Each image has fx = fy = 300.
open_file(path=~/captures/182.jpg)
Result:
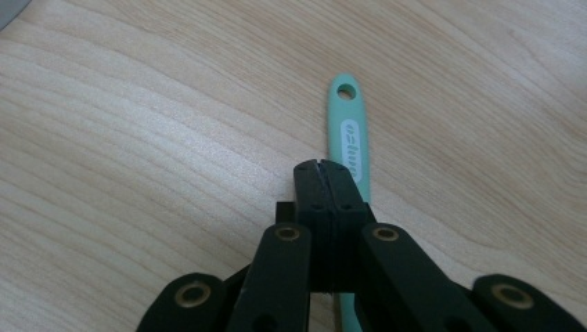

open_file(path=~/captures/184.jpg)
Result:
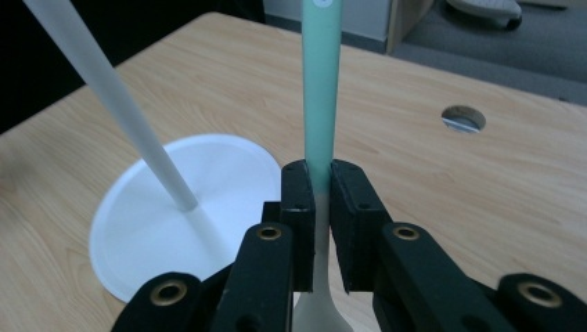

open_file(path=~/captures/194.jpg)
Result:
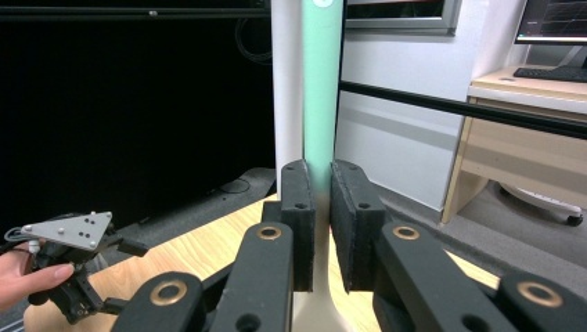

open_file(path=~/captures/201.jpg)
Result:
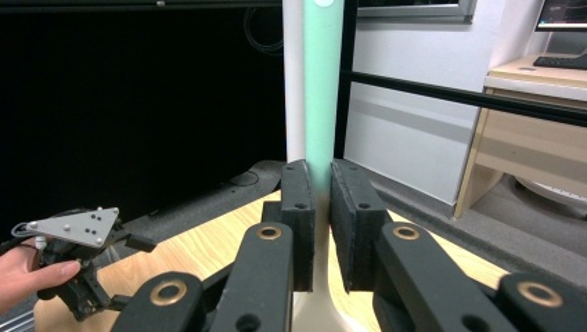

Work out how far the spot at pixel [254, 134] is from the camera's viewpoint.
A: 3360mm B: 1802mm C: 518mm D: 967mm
B
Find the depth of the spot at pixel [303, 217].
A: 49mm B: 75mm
B
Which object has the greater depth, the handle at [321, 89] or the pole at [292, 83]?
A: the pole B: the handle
A
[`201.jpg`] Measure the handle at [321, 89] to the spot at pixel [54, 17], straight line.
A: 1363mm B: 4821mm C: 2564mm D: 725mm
A
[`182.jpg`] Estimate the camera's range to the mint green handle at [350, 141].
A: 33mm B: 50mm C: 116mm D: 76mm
C
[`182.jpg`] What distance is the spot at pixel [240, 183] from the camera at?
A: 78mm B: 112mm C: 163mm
B
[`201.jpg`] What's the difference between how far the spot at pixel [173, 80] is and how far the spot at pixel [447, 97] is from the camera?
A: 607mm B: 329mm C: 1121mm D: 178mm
B
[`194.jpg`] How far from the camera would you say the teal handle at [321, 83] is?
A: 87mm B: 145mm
A
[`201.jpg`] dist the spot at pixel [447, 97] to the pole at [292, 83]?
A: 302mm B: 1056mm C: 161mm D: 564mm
B
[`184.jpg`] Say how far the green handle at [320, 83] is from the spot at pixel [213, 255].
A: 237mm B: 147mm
A
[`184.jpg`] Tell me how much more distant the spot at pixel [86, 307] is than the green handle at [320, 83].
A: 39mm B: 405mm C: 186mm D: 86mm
C
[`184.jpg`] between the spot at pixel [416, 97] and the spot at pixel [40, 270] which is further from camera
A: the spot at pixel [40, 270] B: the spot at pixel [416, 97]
B
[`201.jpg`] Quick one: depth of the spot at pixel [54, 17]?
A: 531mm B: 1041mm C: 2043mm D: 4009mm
B
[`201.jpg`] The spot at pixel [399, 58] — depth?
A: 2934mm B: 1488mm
B
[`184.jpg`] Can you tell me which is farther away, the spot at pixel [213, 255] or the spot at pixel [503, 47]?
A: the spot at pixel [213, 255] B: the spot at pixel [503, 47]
B
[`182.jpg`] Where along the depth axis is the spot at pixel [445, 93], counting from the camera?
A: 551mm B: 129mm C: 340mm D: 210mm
B
